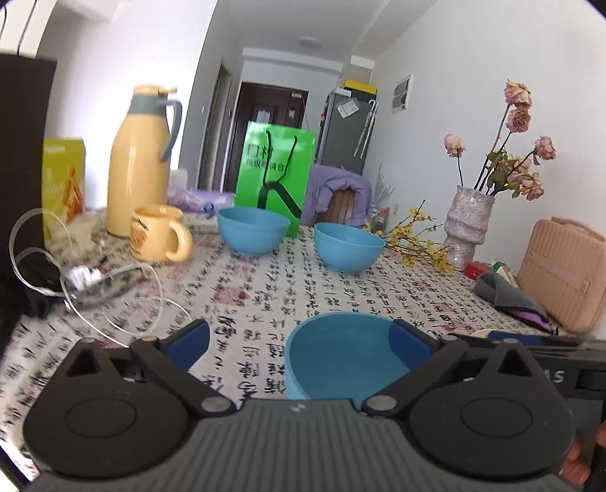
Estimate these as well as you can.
1. The green bag at (275, 178) or the yellow thermos at (138, 159), farther from camera?
the green bag
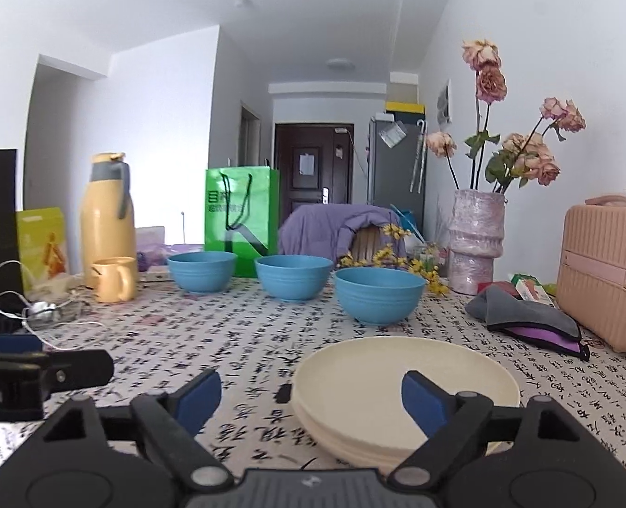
2. Point (419, 39) or point (313, 118), farther from camera?
point (313, 118)
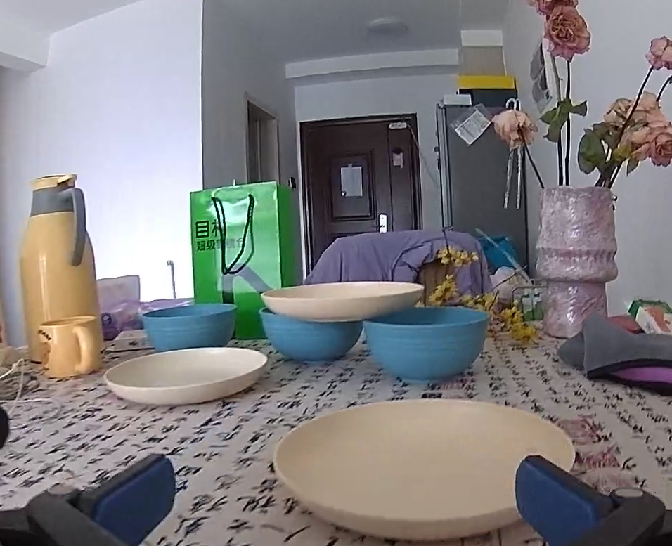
3. The yellow thermos jug at (53, 267) or the cream plate at (424, 463), farther from camera?
the yellow thermos jug
